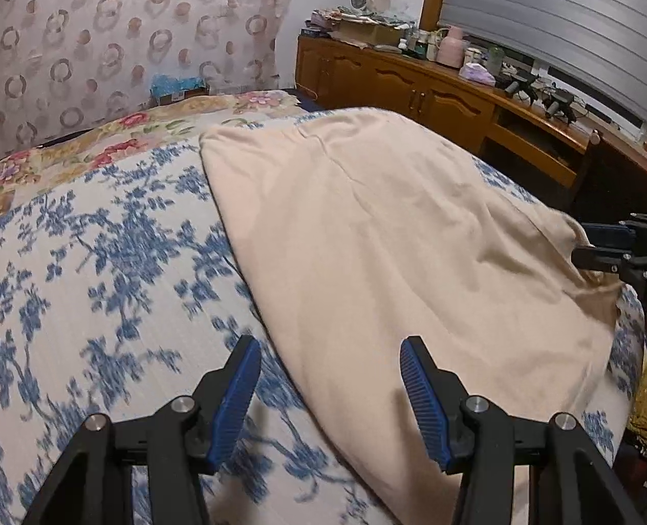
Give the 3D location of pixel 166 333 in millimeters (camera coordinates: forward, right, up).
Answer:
(160, -89, -40)

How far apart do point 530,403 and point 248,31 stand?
222.5cm

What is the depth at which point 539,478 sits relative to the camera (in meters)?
0.05

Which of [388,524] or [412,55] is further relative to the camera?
[412,55]

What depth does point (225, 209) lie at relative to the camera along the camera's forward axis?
0.766 ft

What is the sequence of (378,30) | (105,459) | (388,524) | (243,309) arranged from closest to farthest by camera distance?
(105,459) < (388,524) < (243,309) < (378,30)

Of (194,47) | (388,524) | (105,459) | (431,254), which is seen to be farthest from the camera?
(194,47)

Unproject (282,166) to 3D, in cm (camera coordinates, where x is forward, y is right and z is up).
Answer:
(28.2, -3.9, 8.9)

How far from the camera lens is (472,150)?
1.19 metres

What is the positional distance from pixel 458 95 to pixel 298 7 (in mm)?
1412

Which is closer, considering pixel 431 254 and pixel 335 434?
pixel 335 434

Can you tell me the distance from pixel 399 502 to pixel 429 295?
128 millimetres

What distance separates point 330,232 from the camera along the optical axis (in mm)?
233

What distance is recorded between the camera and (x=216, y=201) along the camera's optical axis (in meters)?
0.24

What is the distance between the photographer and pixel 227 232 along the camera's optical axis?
22.0 centimetres

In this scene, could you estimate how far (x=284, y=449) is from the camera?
0.12m

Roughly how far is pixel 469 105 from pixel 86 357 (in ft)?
4.70

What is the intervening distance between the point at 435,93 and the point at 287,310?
142.3 cm

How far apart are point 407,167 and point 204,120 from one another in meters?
1.05

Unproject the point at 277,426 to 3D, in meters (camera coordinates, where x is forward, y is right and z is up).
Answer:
(0.133, -0.022, -0.077)

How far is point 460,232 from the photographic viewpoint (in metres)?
0.24

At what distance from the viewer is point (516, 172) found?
1.17 m

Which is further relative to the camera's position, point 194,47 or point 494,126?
point 194,47
